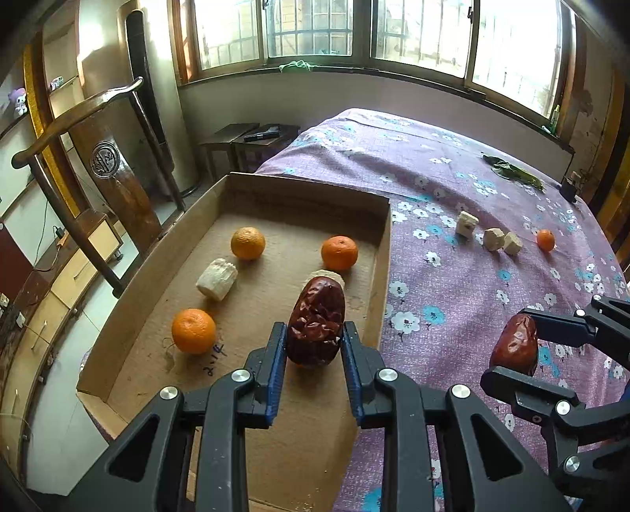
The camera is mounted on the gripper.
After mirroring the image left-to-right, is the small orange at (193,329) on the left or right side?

Right.

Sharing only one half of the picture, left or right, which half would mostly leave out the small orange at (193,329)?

Right.

